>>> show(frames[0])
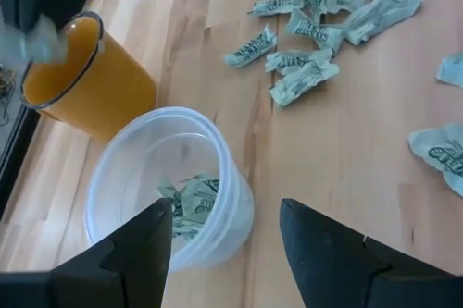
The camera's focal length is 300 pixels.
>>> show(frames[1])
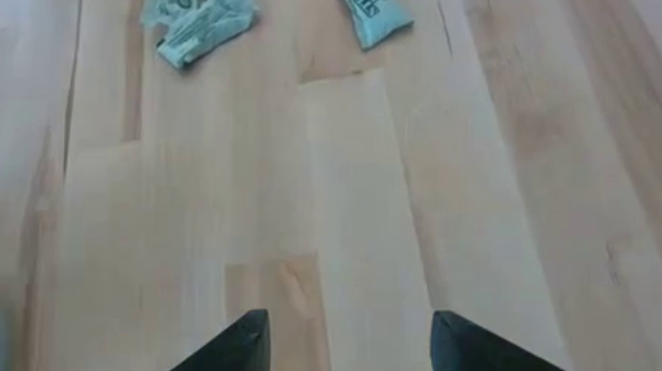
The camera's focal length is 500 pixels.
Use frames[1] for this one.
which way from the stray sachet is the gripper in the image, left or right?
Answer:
Right
